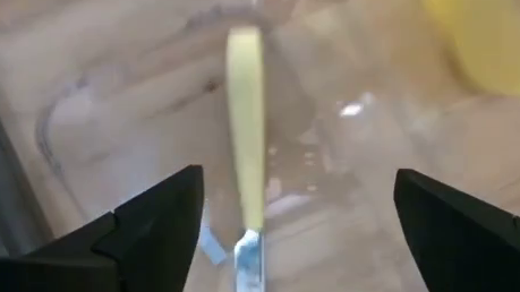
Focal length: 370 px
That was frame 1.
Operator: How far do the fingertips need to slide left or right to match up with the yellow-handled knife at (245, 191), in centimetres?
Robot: left 2.3 cm
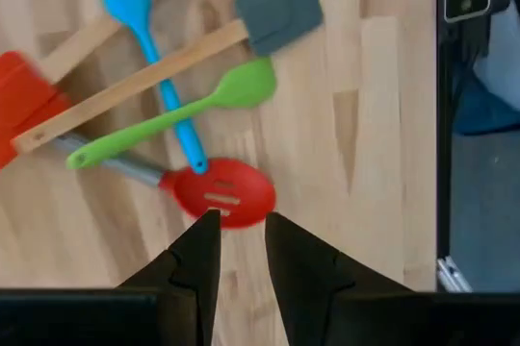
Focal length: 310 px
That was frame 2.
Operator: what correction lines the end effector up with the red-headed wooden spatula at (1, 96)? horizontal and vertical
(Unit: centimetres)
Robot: left 17.7 cm, up 3.2 cm
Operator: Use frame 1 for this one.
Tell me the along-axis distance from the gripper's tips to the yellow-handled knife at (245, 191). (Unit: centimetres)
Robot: approximately 9.1 cm
